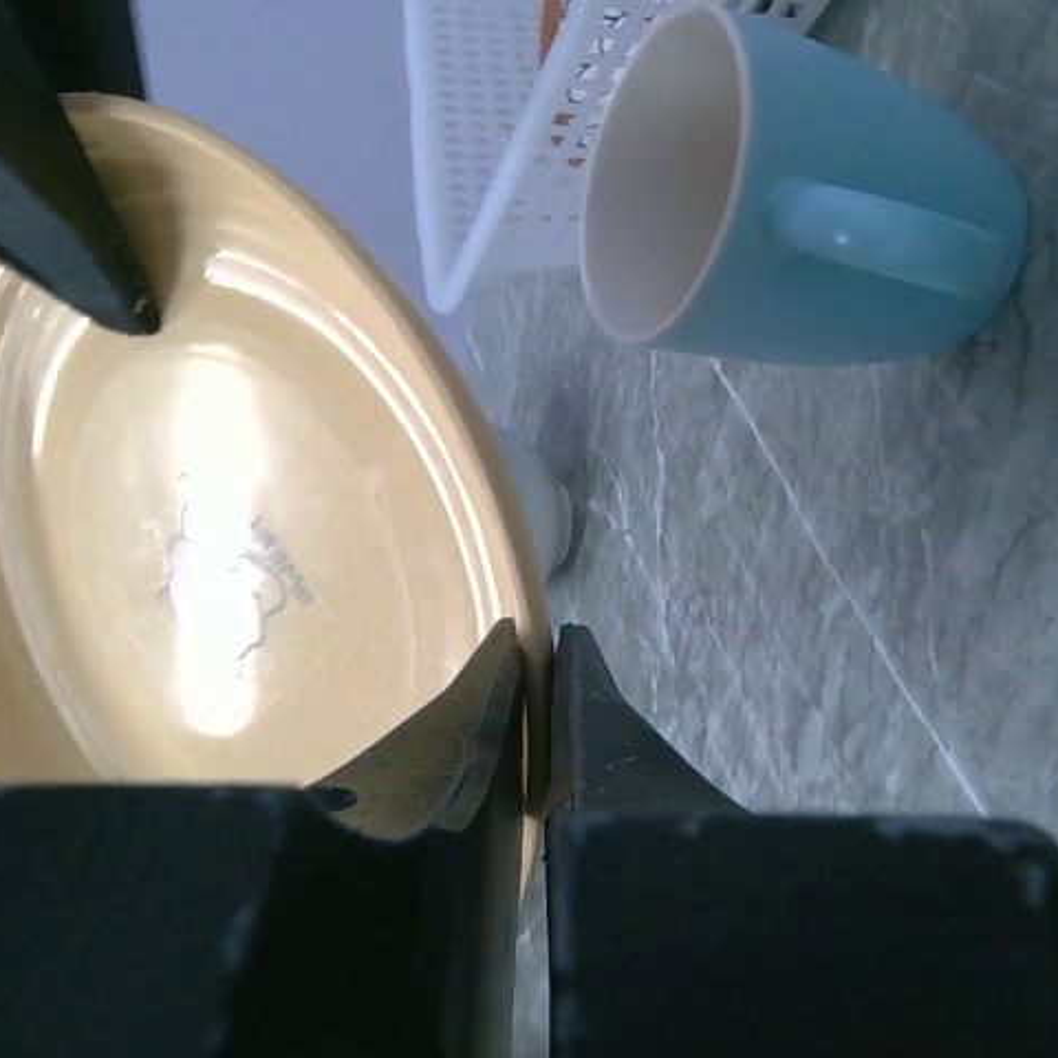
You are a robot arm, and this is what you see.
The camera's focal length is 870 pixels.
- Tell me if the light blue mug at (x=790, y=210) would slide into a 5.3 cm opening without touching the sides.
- no
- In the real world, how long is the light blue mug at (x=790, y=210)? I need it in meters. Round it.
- Around 0.12 m long.
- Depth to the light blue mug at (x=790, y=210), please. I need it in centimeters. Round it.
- It's about 18 cm away.
